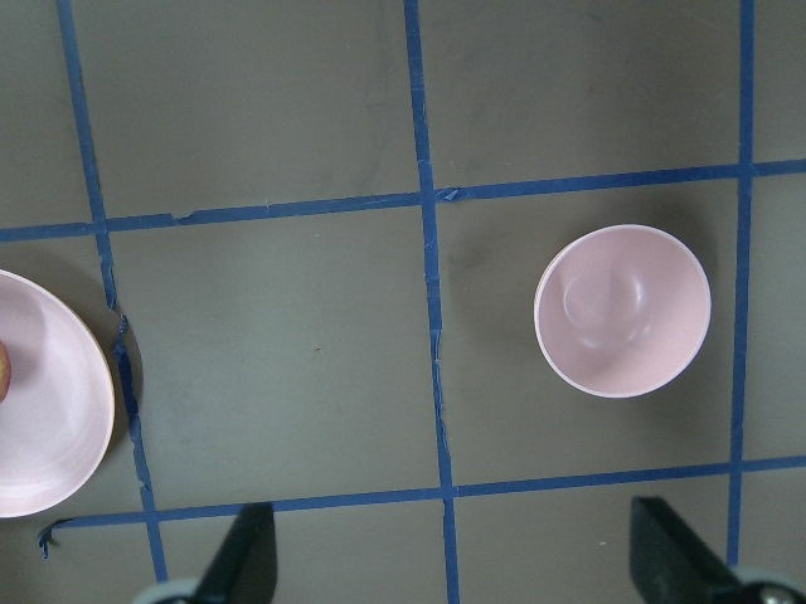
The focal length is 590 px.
To aim at the small pink bowl near (x=622, y=301), where should the TCP go, across and up or down? 14.7 centimeters right, 3.1 centimeters up.
Determine whether the apple is within 99 centimeters of the end-effector fingertips. Yes.
What is the distance between the camera and the small pink bowl near (x=622, y=301)? 43.5 centimeters.
